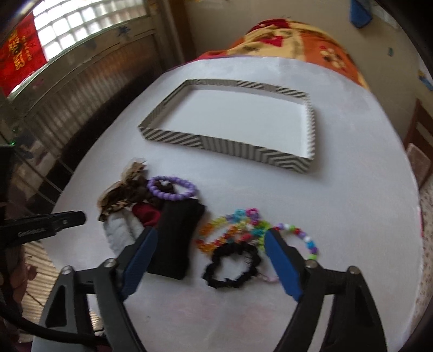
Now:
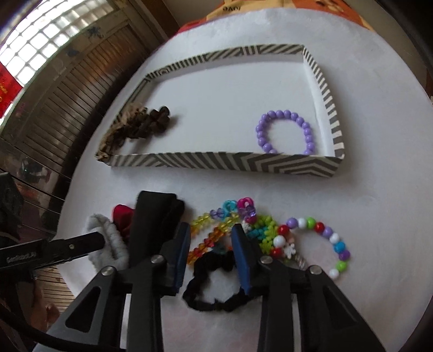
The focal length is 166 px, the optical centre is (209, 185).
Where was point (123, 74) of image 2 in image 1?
[140, 79]
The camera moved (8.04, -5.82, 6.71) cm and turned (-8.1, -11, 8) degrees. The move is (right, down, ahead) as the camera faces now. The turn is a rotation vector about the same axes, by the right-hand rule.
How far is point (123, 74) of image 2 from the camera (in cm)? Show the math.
In image 1: (140, 79)
Lens distortion: too large to triangulate
Depth ≈ 47.8 cm
